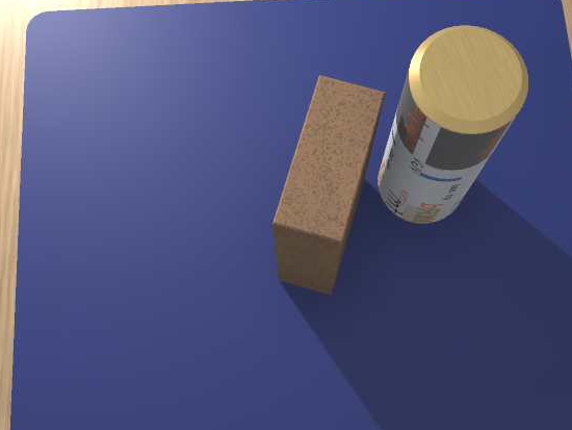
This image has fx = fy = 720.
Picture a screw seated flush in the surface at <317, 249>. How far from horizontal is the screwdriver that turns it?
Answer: 0 degrees
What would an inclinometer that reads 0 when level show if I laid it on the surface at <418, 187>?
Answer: 90 degrees
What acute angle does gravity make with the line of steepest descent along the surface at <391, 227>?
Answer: 90 degrees
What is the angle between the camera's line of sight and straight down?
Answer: 19 degrees
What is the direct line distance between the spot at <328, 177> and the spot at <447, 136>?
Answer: 5.6 cm
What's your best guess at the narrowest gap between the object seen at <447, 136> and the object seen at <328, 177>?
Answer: 0.8 cm
